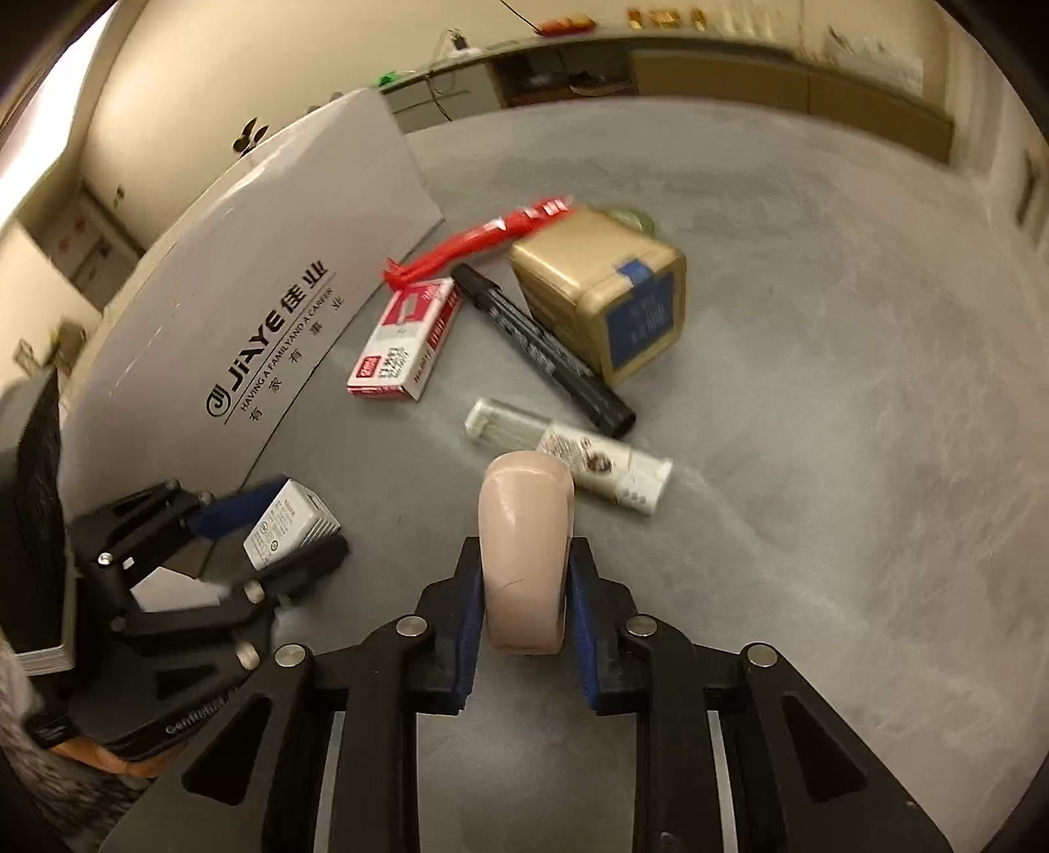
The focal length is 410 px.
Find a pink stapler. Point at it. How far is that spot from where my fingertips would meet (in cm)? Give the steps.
Where the fingertips would meet: at (526, 557), depth ~ 12.9 cm
Pink stapler: at (525, 545), depth ~ 10.1 cm
Forward = object depth - fingertip depth = 10.1 - 12.9 = -2.8 cm
Right of the fingertips ~ -0.1 cm
Down from the fingertips ~ -1.1 cm
Straight-line distance = sqrt(forward**2 + right**2 + down**2) = sqrt((-2.8)**2 + (-0.1)**2 + (-1.1)**2) = 3.0 cm
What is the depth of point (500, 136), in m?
0.288
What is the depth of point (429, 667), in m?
0.069
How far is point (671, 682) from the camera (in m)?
0.060
